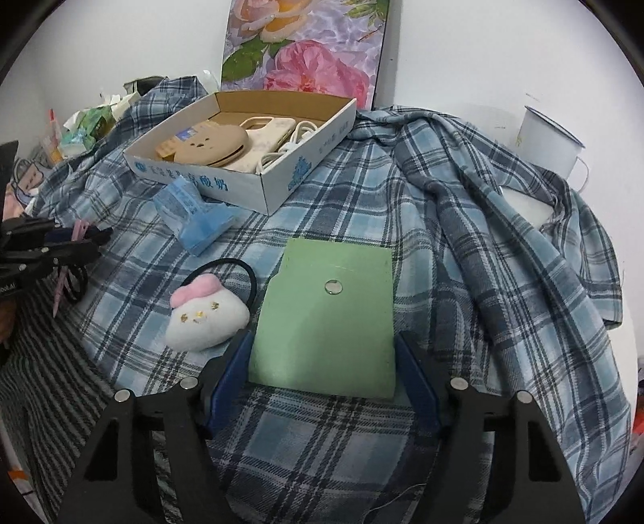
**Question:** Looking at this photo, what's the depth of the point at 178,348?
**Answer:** The camera is 10.6 cm from the point at 178,348.

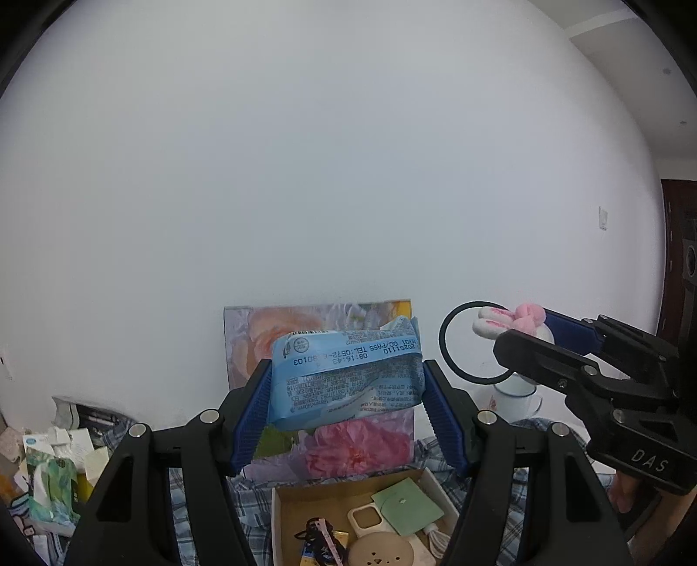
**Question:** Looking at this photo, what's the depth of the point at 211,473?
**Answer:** The camera is 5.1 cm from the point at 211,473.

